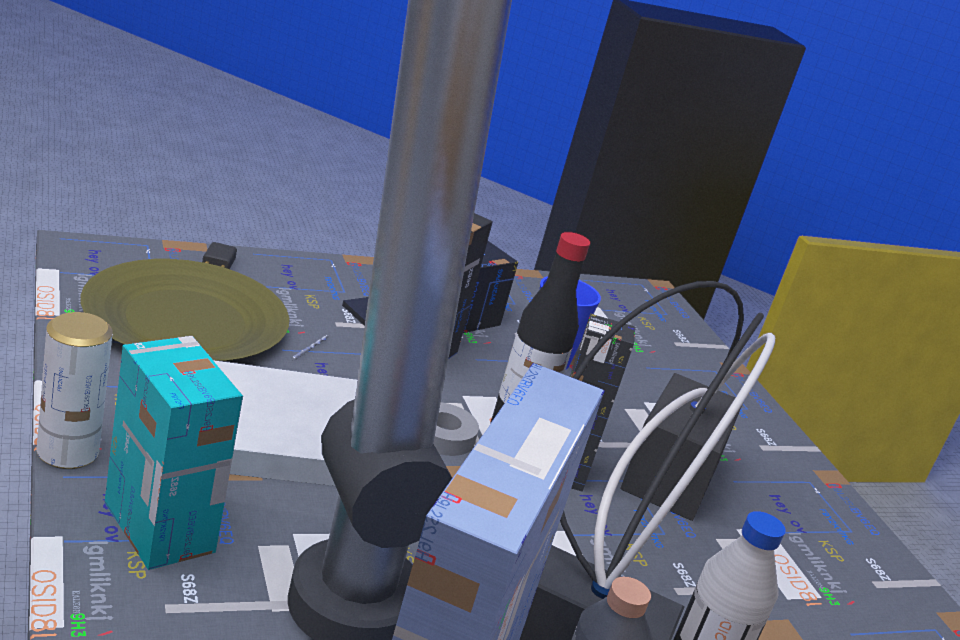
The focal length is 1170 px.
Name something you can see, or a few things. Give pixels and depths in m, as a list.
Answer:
- box (171, 449): 0.893 m

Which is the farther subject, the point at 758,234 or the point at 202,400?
the point at 758,234

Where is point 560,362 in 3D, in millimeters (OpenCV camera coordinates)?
(83, 44, 1201)

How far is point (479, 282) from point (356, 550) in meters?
0.558

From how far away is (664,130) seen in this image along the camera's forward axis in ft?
7.785

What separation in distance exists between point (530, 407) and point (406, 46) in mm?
238

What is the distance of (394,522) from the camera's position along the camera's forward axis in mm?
868

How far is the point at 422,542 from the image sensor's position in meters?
0.627

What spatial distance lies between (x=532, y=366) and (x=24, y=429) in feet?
5.287

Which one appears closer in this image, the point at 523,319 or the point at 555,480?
the point at 555,480

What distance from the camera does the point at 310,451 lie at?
1.089 m

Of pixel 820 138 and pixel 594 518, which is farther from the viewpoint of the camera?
pixel 820 138

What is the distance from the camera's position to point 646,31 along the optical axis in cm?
224.7

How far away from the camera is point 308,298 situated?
1.413 metres

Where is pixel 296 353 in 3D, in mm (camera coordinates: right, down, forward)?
(-203, 37, 1294)

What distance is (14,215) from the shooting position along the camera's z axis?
112.09 inches

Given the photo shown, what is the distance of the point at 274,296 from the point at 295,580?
19.55 inches

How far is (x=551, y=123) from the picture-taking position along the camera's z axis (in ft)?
12.131
